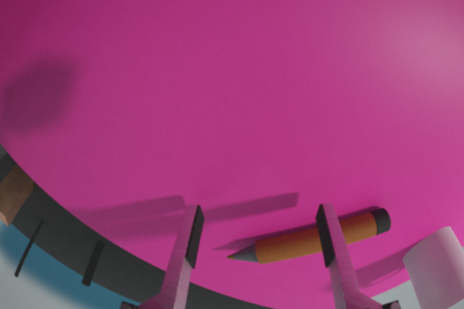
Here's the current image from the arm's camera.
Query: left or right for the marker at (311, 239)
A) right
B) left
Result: A
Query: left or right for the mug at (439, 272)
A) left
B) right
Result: B
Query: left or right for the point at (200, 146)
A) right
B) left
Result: B
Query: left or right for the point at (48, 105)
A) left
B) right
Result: A
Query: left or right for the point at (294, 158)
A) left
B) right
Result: B
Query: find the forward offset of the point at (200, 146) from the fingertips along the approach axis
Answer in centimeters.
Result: 1.0 centimeters
